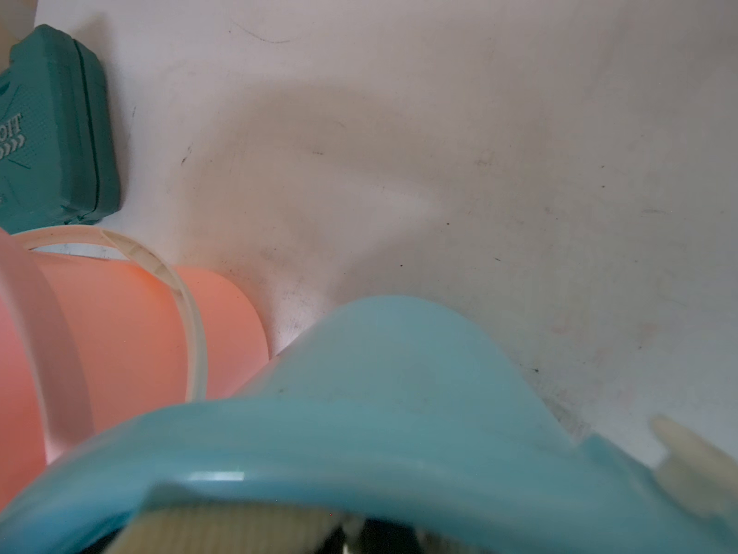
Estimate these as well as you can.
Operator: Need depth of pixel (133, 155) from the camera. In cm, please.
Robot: Pixel (133, 155) sits 33 centimeters from the camera.
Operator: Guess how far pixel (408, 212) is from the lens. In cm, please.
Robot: Pixel (408, 212) has a depth from the camera of 26 centimeters.
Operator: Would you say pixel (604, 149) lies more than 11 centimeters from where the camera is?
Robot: yep
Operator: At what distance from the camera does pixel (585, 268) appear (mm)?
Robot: The estimated depth of pixel (585, 268) from the camera is 233 millimeters.
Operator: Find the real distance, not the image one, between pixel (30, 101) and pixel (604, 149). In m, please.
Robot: Between pixel (30, 101) and pixel (604, 149), the distance is 0.53 meters.
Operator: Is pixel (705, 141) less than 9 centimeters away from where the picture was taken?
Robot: nope
